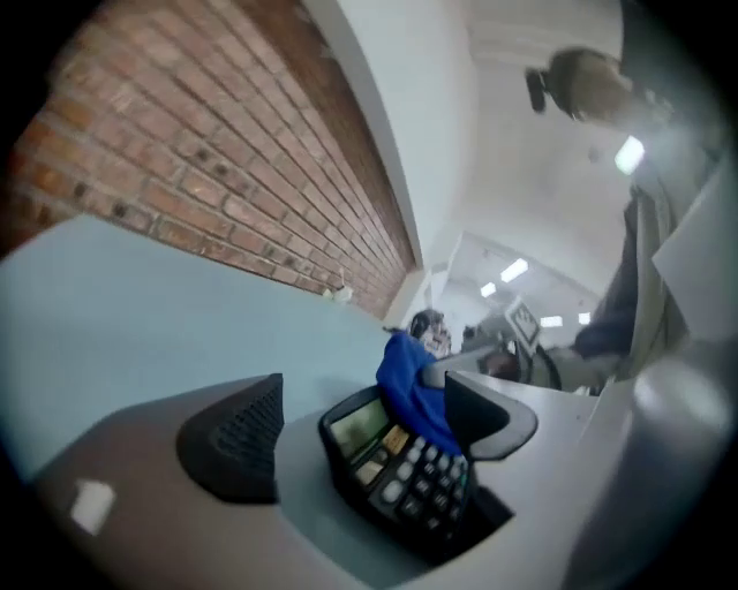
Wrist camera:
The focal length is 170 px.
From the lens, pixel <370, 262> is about 1093 mm away.
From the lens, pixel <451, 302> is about 4680 mm away.
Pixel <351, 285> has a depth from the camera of 1018 mm.
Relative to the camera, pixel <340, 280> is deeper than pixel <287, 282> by 292 mm.
